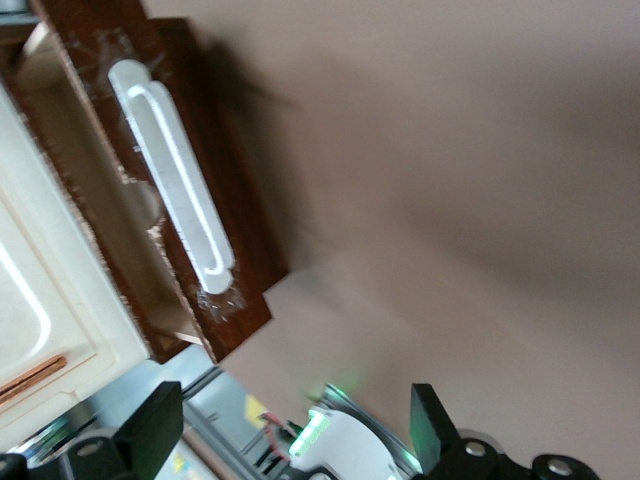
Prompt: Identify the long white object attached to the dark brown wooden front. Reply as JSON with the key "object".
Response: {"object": "handle"}

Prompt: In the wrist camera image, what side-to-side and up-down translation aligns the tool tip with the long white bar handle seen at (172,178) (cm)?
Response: 11.2 to the left, 8.0 up

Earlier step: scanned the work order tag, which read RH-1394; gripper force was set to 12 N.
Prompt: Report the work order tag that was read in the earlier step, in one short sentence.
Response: The work order tag read RH-1394.

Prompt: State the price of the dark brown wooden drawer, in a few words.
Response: Can't tell from the photo.

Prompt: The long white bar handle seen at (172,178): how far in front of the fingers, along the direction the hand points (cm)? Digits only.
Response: 17.5

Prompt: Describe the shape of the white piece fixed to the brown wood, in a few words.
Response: Long bar with rounded ends.

